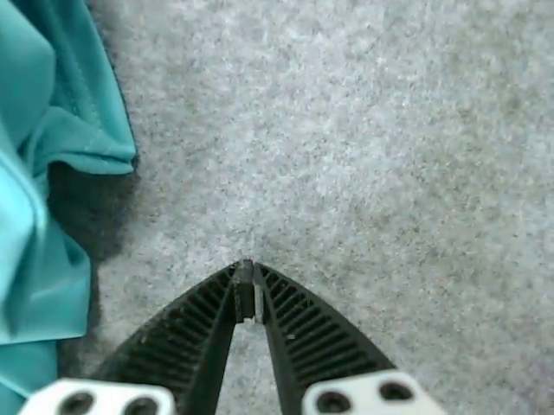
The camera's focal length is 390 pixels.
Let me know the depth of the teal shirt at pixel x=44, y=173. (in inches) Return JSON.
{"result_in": 4.2}

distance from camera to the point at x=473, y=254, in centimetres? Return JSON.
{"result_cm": 13.8}

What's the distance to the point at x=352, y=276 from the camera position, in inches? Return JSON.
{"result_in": 5.4}

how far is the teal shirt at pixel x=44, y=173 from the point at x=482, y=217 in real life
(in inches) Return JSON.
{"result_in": 5.4}

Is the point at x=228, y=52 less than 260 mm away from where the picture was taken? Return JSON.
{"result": true}

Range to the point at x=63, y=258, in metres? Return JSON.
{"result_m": 0.115}

